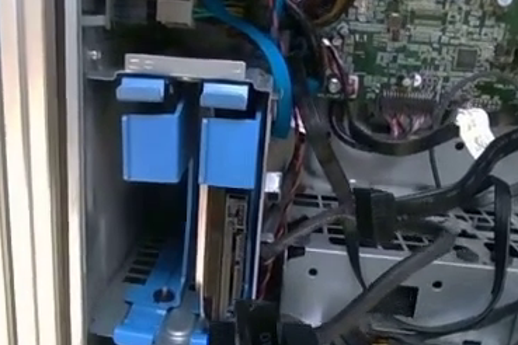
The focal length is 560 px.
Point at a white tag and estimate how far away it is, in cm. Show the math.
Pixel: (472, 122)
Edges: (467, 108), (483, 150)
Size in pixels = sqrt((483 - 467)^2 + (150 - 108)^2) = 45 px
Physical size: about 1.8 cm
Distance = focal length * physical size / size in pixels = 560 * 1.8 / 45 = 22.4 cm
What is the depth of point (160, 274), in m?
0.289
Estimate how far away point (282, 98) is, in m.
0.244
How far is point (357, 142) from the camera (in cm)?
33.3
